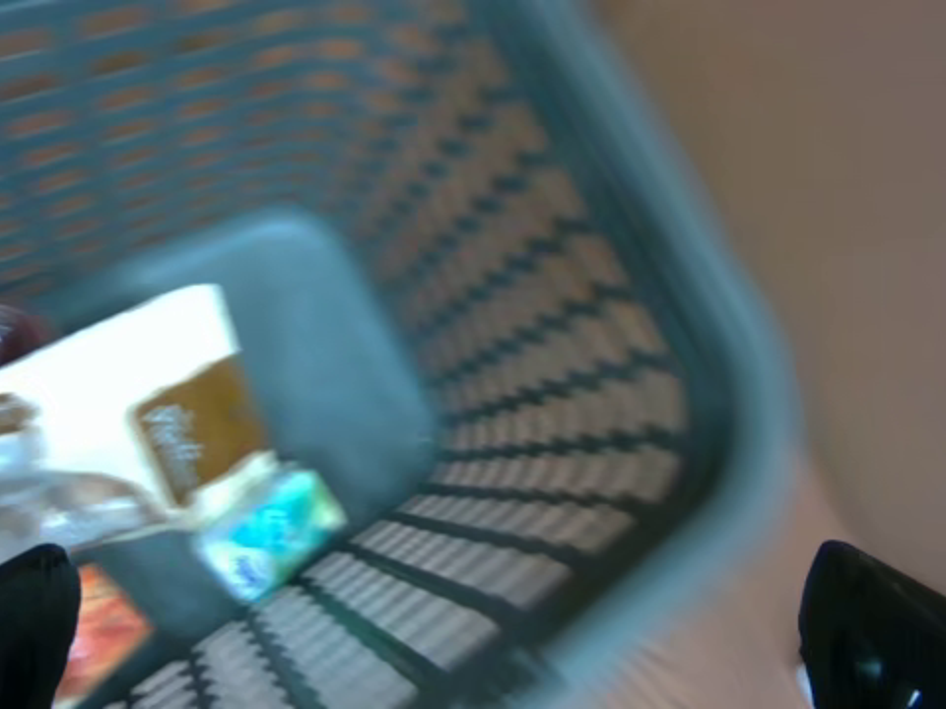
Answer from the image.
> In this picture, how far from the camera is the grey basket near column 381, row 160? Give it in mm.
380
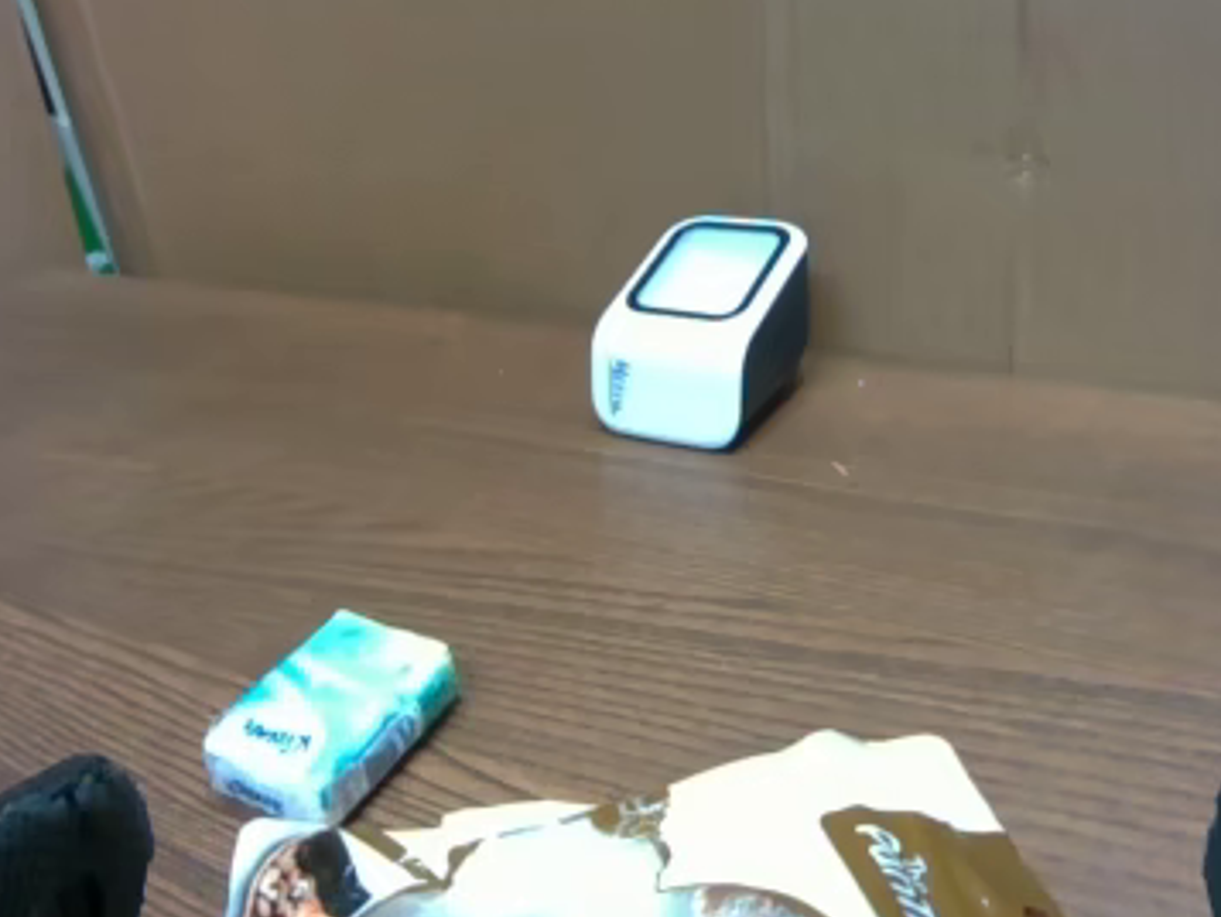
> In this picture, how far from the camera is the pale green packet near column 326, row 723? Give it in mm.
359
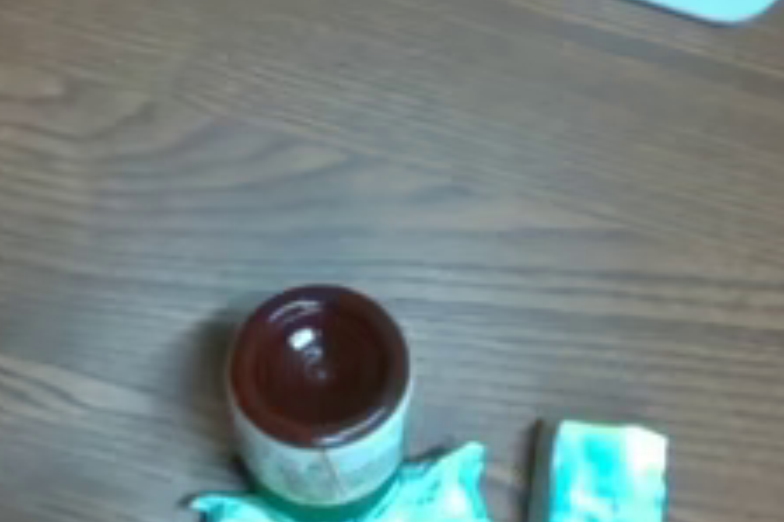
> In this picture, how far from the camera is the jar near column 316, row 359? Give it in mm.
404
